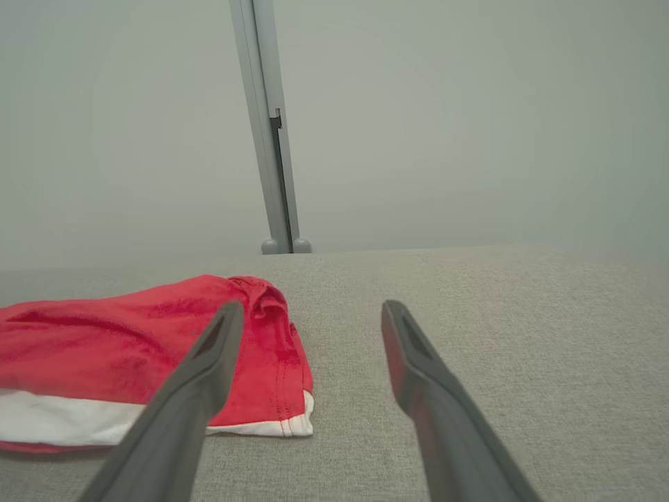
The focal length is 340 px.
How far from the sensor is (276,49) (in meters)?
0.61

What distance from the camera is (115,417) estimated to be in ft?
0.60

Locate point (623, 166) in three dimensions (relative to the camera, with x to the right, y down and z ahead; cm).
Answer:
(53.2, -15.4, 67.6)

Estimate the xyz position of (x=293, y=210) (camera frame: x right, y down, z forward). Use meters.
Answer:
(-0.091, -0.087, 0.745)

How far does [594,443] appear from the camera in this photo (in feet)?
0.64

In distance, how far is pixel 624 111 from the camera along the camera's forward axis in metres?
0.63

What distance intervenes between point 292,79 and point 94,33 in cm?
36.3

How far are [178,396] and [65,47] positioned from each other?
2.676 ft

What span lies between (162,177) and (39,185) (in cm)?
30.1

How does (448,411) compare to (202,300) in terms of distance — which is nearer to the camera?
(448,411)

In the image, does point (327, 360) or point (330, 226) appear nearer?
point (327, 360)

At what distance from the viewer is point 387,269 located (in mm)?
386

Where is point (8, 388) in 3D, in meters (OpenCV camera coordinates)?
(-0.204, 0.085, 0.187)

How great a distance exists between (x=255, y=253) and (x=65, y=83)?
19.43 inches

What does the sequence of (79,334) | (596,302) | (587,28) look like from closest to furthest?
(79,334)
(596,302)
(587,28)

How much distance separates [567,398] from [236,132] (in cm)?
65.1

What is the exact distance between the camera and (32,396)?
0.18m

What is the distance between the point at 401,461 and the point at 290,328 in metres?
0.12

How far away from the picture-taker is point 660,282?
34.7 cm

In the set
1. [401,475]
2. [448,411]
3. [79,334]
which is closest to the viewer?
[448,411]

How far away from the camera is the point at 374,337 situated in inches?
10.91

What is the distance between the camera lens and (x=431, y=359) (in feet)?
0.27

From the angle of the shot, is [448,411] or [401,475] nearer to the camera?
[448,411]
